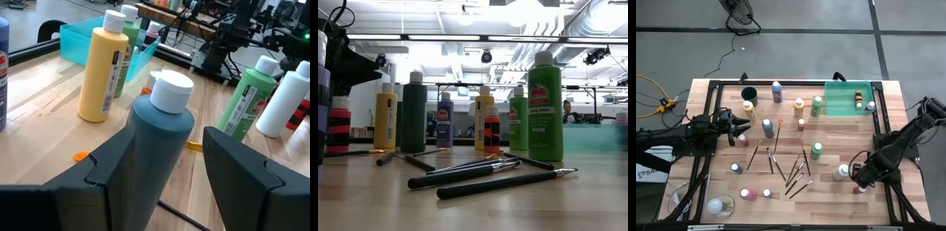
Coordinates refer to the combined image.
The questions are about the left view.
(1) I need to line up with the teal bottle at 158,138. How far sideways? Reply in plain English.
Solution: 0.4 centimeters to the left to line up with the teal bottle at 158,138.
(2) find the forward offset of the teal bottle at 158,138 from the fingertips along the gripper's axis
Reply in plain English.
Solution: Something like 4.9 centimeters.
